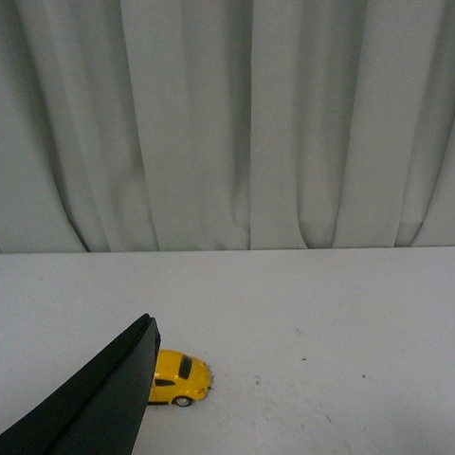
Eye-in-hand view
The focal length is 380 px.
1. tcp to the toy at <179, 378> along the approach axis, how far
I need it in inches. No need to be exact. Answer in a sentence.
The gripper's remaining advance to be level with the toy at <179, 378> is 6 in.
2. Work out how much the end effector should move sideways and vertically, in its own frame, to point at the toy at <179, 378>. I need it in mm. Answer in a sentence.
Aligning the claw with the toy at <179, 378> in the gripper's frame takes 81 mm to the left and 204 mm down.
